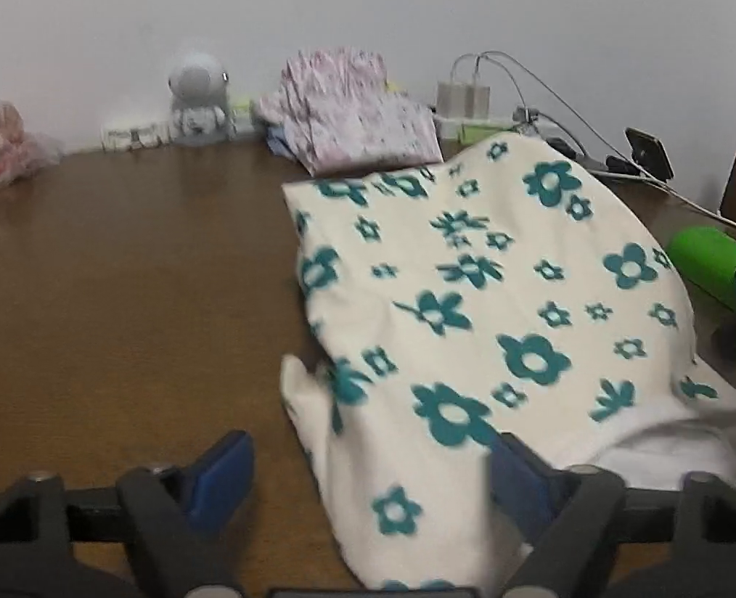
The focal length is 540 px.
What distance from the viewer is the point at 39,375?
23.9 centimetres

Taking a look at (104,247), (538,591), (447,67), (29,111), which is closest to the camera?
(538,591)

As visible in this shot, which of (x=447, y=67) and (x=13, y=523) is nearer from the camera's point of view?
(x=13, y=523)

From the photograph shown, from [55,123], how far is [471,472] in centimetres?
80.8

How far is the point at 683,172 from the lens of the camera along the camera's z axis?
1.097 meters

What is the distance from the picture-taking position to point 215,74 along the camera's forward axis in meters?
0.693

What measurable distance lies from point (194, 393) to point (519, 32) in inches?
34.22

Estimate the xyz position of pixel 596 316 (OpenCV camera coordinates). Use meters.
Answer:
(0.105, 0.008, 0.233)

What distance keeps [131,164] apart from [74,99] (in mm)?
204

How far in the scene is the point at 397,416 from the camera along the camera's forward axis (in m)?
0.170

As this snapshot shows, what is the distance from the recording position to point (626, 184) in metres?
0.640

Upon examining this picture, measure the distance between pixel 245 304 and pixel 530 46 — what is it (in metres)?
0.800

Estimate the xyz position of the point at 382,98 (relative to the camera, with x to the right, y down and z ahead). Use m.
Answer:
(0.017, -0.242, 0.619)

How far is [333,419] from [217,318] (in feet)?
0.455

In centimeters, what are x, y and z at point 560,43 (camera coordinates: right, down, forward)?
(35.5, -47.4, 87.3)

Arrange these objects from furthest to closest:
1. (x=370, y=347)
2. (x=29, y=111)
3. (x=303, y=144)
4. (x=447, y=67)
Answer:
1. (x=447, y=67)
2. (x=29, y=111)
3. (x=303, y=144)
4. (x=370, y=347)

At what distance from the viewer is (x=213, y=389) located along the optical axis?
0.241m

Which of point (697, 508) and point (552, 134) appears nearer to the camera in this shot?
point (697, 508)

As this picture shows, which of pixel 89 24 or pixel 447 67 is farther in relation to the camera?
pixel 447 67

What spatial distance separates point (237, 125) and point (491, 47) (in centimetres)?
45.4

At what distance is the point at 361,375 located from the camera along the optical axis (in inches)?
7.01

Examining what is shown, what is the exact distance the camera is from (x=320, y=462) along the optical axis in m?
0.188

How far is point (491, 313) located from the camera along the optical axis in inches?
9.09
